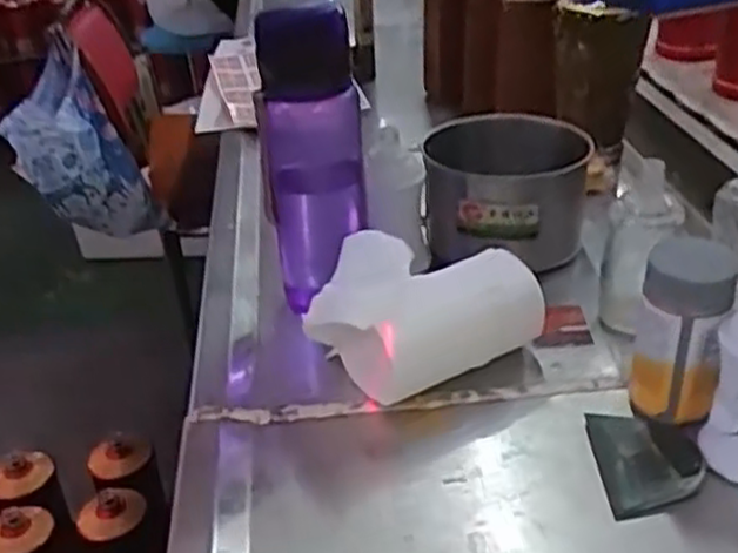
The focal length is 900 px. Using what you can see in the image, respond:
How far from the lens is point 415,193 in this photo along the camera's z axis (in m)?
0.747

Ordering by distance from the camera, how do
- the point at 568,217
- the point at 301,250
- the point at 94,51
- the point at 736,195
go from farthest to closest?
the point at 94,51
the point at 568,217
the point at 301,250
the point at 736,195

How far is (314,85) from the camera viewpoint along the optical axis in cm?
61.2

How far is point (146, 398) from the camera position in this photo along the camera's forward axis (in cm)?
187.0

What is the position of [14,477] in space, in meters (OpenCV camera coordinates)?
(-0.476, 0.270, 1.202)

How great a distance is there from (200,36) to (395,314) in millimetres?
1717

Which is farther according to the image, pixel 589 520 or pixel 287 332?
pixel 287 332

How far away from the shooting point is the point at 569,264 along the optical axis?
0.747 m

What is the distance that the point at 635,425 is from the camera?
0.554 metres

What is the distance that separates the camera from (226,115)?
1.134m

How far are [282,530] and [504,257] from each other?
240 millimetres

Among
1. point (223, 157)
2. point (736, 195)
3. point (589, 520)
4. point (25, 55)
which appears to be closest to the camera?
point (589, 520)

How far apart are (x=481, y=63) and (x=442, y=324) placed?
0.551m

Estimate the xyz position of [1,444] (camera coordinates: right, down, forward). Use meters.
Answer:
(-0.792, 0.362, 1.927)

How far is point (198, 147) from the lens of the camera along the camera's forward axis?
1.294m

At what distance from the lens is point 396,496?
532 millimetres

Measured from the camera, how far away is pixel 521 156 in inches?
29.75

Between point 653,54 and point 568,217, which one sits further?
point 653,54

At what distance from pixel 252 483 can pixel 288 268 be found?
0.743 ft

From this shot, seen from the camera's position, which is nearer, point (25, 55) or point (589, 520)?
point (589, 520)

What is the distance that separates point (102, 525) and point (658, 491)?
789 mm

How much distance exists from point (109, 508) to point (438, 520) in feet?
2.388

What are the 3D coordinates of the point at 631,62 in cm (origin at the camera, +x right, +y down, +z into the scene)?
(25.4, -20.6, 87.0)
